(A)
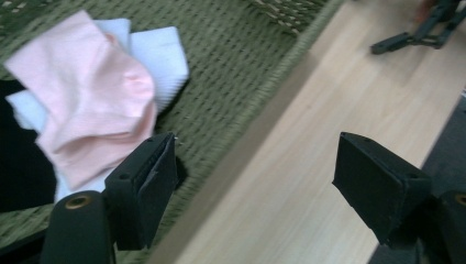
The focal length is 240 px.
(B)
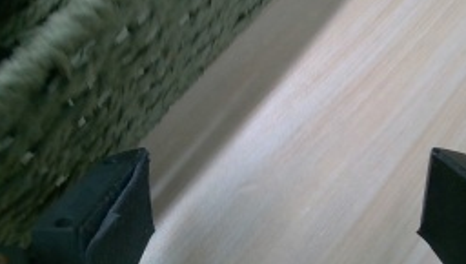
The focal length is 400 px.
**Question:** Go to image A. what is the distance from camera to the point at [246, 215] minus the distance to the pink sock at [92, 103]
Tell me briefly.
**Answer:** About 2.4 in.

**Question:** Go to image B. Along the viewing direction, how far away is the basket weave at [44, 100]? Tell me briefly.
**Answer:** It's about 3.4 in away.

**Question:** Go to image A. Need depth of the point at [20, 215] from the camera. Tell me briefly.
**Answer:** Maybe 8.2 in.

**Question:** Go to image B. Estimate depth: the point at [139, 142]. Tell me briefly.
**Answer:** It's roughly 5.8 in from the lens.

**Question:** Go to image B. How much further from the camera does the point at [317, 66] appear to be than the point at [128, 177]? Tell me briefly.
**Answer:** Something like 3.0 in.

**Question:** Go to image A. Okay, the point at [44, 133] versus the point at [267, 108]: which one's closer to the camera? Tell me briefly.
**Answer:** I'd say the point at [44, 133].

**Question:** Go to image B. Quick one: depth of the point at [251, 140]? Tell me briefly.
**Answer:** 6.0 in or so.

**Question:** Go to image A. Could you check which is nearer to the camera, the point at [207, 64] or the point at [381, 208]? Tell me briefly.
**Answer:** The point at [381, 208], by the look of it.

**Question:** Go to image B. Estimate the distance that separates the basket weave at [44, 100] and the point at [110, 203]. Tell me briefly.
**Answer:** Just about 1.1 in.

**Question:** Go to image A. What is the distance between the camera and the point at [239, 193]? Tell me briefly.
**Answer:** About 9.7 in.

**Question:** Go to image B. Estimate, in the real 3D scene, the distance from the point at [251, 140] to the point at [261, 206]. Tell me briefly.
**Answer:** 1.0 in

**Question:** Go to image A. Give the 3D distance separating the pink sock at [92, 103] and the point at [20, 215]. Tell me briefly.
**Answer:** Straight line: 4.9 in.

